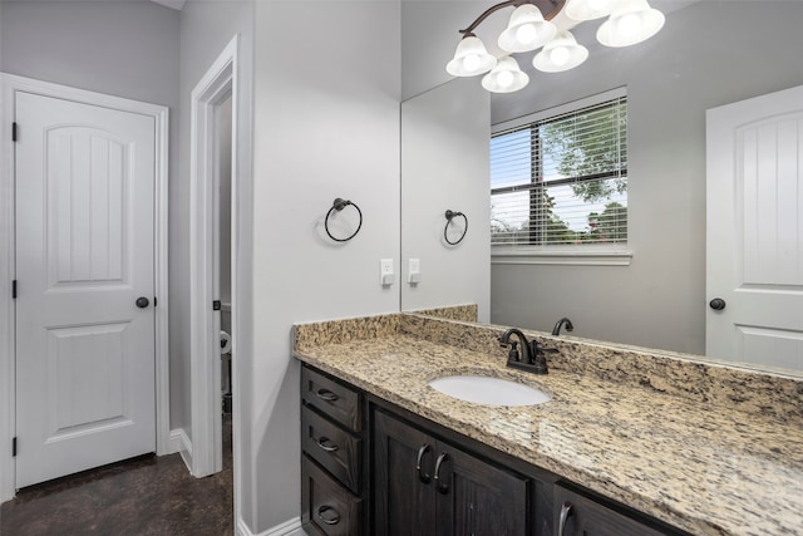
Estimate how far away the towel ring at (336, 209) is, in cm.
175.5
